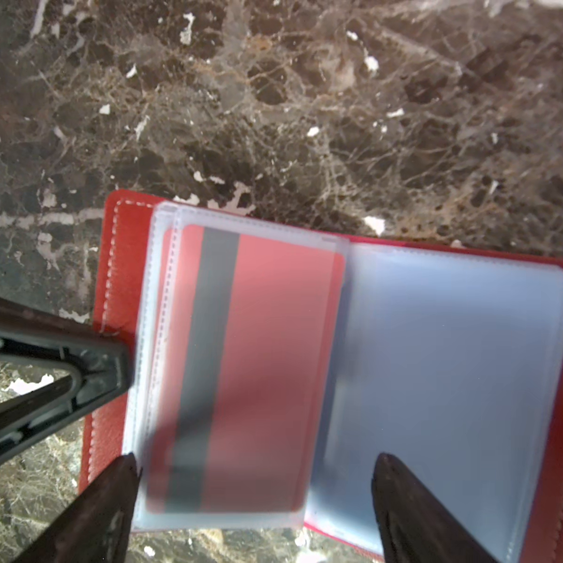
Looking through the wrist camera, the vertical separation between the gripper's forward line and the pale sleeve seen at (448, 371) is two centimetres up.
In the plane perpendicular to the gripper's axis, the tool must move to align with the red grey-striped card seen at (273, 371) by one centimetre right and two centimetres up.
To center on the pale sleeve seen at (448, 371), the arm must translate right.
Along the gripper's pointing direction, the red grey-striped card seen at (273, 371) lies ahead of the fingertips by two centimetres.
